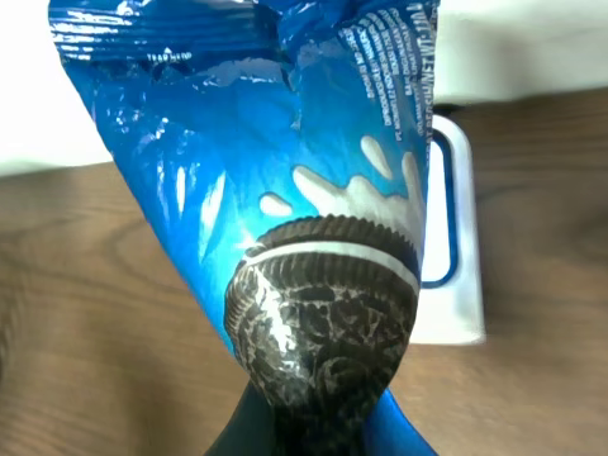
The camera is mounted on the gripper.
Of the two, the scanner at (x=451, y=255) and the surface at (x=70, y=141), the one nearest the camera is the scanner at (x=451, y=255).
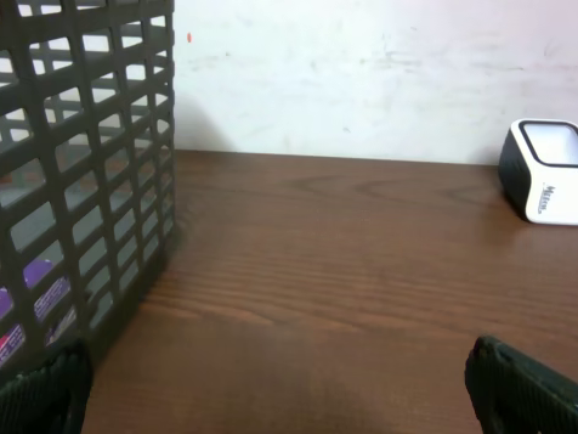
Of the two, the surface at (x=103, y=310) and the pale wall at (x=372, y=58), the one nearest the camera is the surface at (x=103, y=310).
